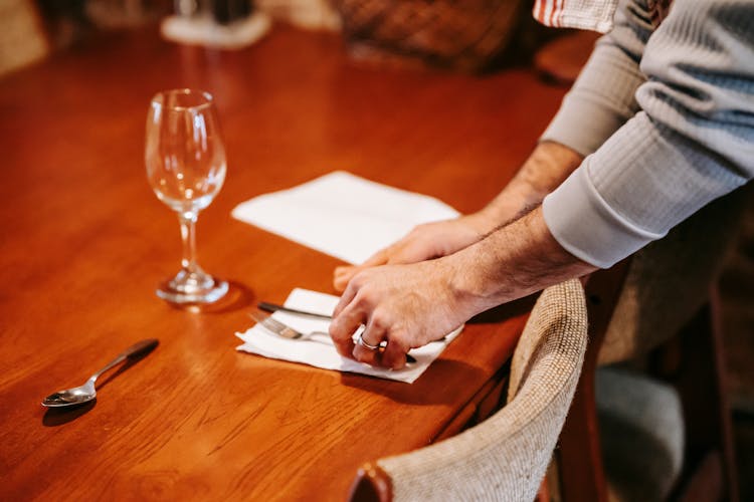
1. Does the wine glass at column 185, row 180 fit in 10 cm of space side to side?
yes
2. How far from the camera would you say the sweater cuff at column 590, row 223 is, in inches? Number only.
39.9
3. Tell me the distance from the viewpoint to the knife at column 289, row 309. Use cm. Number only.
110.7
